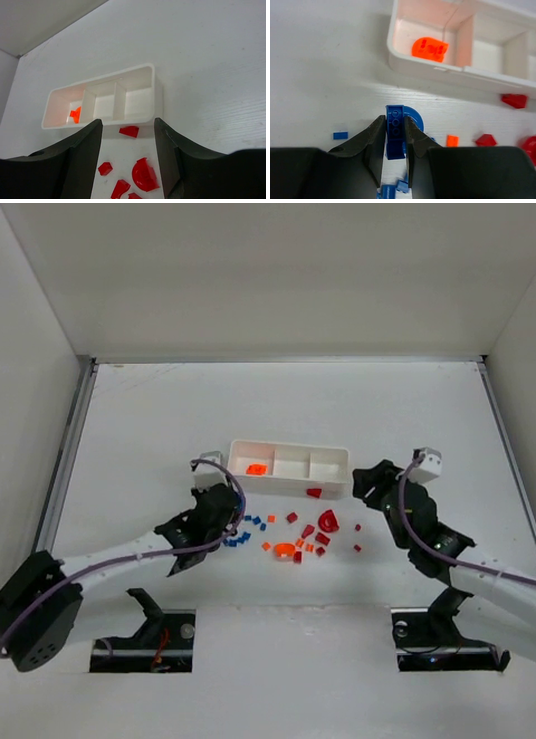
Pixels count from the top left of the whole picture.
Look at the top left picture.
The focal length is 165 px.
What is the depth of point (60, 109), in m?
0.415
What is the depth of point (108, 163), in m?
0.311
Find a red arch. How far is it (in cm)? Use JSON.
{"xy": [145, 174], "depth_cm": 25.3}
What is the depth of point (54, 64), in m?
0.561
